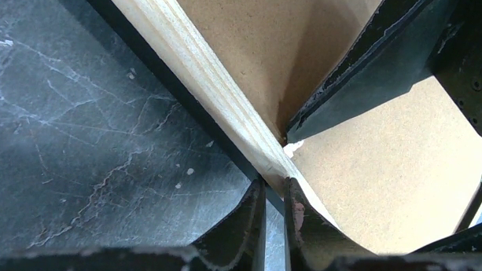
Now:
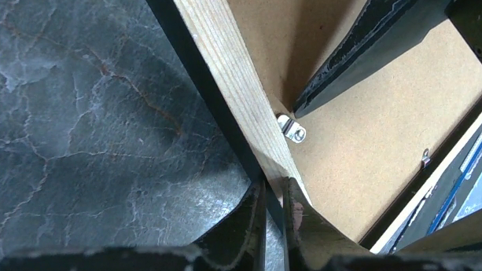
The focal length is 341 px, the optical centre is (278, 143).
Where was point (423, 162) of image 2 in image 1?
hidden
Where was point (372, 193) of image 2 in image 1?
out of view
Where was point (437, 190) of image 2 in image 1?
out of view
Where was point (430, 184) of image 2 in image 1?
out of view
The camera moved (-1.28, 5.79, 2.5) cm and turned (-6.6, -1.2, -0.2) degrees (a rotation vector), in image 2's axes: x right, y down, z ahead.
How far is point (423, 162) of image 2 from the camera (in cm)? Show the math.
In image 1: hidden, so can't triangulate
Depth ~ 26.5 cm
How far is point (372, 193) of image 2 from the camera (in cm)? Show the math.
In image 1: out of view, so can't triangulate
Depth ~ 22.8 cm
